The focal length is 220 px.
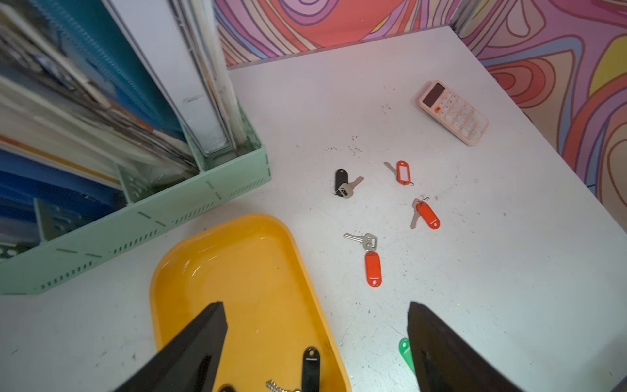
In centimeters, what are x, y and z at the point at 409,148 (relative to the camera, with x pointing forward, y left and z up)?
(42.7, -18.4, 8.1)

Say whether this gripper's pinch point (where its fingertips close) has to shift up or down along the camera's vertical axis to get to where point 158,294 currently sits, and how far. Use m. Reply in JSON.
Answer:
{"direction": "down", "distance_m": 0.053}

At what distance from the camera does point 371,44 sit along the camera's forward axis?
53.4 centimetres

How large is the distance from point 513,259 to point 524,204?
111 millimetres

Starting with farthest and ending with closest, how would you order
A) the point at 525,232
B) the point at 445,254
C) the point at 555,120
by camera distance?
1. the point at 555,120
2. the point at 525,232
3. the point at 445,254

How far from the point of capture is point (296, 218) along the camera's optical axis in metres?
0.35

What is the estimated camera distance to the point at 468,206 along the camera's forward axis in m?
0.39

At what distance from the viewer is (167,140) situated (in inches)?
10.35

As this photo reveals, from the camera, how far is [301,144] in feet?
1.33

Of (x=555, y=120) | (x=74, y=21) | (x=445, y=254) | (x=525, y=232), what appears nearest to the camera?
(x=74, y=21)

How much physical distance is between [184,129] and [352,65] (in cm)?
38.6

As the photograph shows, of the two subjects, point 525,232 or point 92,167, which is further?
point 525,232

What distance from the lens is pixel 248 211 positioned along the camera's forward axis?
34.6 centimetres

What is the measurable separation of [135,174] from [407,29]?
2.266 feet

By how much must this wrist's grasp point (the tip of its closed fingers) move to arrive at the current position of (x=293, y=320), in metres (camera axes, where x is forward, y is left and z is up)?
(0.199, 0.028, -0.110)

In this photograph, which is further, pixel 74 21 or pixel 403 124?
pixel 403 124

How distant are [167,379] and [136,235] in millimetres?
295

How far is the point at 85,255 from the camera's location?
263mm

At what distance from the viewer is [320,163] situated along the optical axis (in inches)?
15.51

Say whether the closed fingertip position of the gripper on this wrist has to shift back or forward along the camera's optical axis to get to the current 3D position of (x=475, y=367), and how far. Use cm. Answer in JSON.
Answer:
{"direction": "back", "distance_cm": 3.4}

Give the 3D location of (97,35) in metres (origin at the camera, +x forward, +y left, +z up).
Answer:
(0.203, 0.201, 0.137)

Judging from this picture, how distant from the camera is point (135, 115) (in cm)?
23.2

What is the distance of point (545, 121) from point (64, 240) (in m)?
0.88

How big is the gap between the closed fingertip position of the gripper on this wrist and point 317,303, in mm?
168

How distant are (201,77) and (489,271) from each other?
487mm

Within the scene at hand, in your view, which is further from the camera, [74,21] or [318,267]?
[318,267]

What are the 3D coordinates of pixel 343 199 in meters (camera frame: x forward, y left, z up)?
(0.372, -0.049, -0.011)
